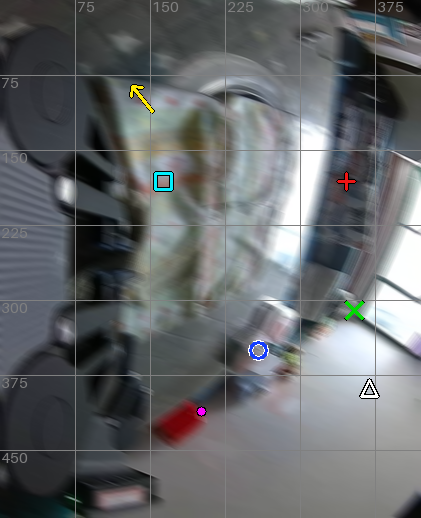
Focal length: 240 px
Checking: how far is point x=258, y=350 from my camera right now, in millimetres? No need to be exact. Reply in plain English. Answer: Point x=258, y=350 lies at roughly 596 mm from the camera.
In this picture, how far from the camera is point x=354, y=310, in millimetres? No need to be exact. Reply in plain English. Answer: Point x=354, y=310 is at a depth of 2581 mm.
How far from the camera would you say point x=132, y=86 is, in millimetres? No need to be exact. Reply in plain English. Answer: The distance from the camera to point x=132, y=86 is 152 mm.
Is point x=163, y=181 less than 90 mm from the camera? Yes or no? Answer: No
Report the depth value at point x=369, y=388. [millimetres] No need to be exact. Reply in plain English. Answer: Point x=369, y=388 lies at roughly 1747 mm from the camera.
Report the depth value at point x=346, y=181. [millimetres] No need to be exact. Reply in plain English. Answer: In this image, the depth of point x=346, y=181 is roughly 1498 mm.
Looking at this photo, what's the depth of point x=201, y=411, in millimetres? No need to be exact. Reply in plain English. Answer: Along the camera's viewing axis, point x=201, y=411 is 1710 mm out.
